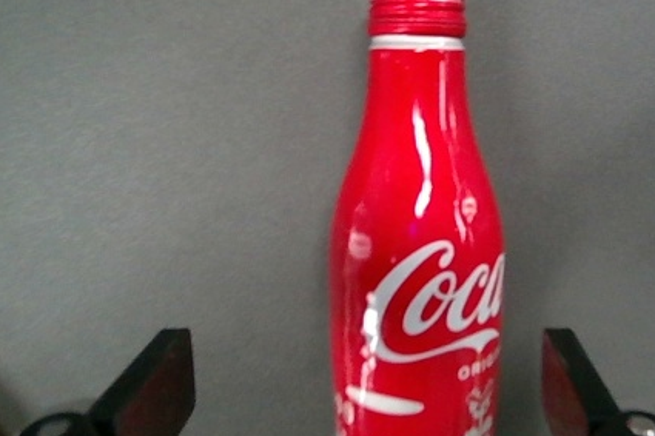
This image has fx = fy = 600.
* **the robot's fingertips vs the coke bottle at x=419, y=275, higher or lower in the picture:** lower
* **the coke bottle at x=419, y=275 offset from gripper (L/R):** 15 mm right
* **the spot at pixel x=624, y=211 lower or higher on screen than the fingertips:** higher
